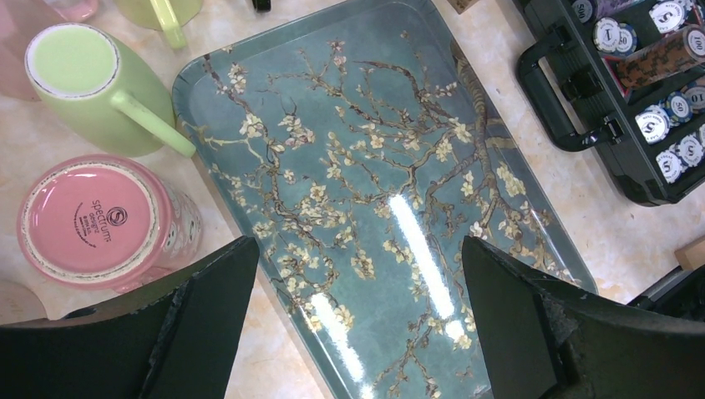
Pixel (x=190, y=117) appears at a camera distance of 35.0 cm.
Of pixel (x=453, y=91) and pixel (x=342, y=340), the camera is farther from pixel (x=453, y=91).
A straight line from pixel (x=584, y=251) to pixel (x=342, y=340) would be 30.8 cm long.
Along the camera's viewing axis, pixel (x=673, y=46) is 35.2 cm out.
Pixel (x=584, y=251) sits 42.7 cm from the camera.
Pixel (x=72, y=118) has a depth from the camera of 26.0 cm.
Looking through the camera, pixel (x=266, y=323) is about 34.2 cm away.
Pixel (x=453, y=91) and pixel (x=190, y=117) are 28.5 cm apart.
